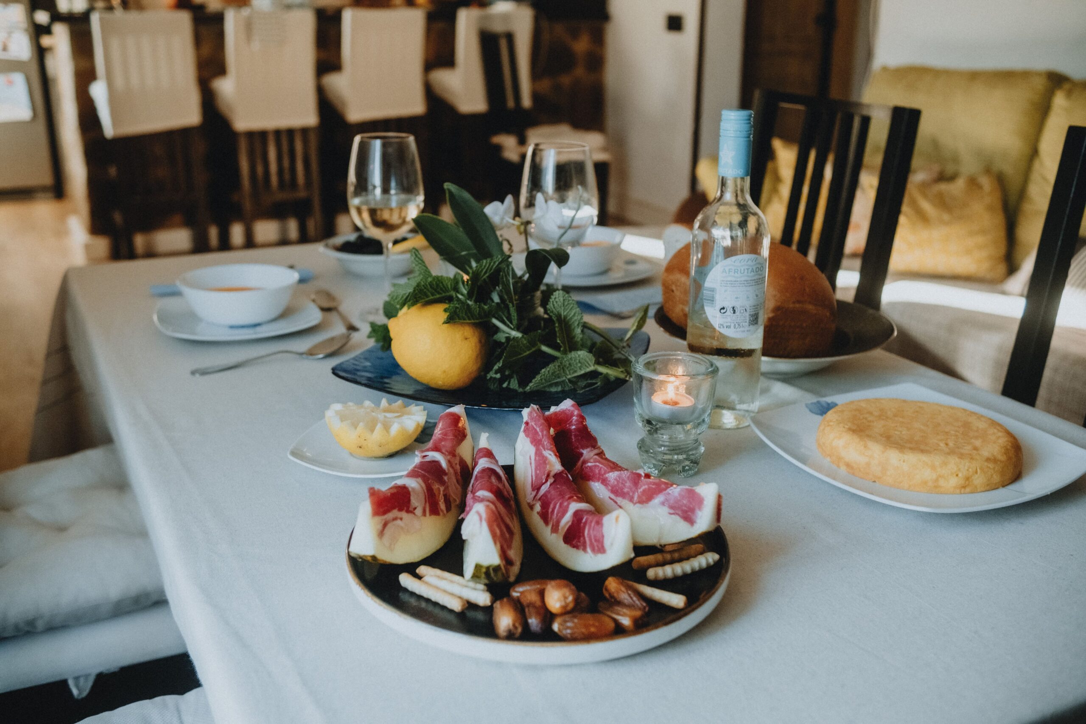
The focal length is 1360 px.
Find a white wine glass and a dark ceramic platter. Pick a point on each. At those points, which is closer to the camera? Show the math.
White wine glass: pixel (383, 190), depth ≈ 164.7 cm
Dark ceramic platter: pixel (532, 570), depth ≈ 103.9 cm
Depths: 103.9 < 164.7
Answer: dark ceramic platter
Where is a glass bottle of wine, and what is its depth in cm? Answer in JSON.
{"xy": [730, 279], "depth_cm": 125.4}
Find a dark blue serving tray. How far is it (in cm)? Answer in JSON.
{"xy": [476, 392], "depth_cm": 136.2}
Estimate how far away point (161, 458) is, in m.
1.282
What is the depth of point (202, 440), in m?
1.321
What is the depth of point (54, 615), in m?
1.388
